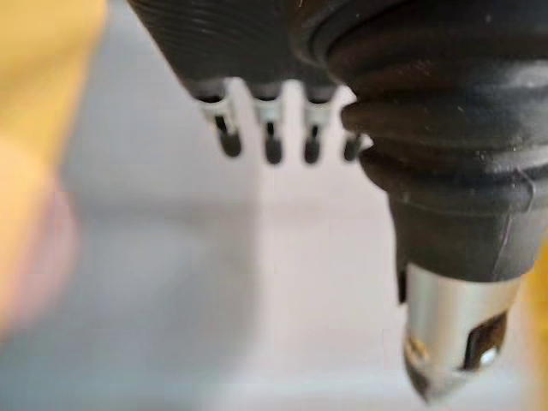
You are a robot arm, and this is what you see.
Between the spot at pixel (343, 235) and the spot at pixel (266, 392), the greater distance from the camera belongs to the spot at pixel (343, 235).
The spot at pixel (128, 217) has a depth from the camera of 565 millimeters.
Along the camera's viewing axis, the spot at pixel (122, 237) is 547 millimeters out.
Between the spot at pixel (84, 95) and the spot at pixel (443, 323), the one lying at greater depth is the spot at pixel (84, 95).
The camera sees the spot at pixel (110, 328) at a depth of 488 millimeters.
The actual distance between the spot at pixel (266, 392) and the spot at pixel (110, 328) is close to 320 millimeters.
